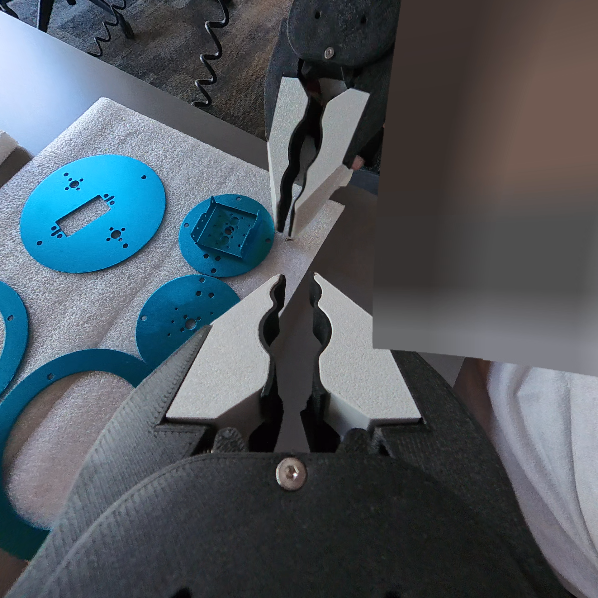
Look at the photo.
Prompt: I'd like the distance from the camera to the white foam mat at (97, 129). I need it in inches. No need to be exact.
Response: 10 in

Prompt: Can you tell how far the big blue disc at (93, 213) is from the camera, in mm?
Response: 218 mm

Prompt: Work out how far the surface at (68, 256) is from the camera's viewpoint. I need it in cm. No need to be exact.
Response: 20 cm

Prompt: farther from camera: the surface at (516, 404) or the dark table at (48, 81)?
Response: The dark table at (48, 81)

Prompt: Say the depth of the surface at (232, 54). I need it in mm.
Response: 1329 mm

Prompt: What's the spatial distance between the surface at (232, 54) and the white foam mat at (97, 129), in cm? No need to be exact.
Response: 157 cm

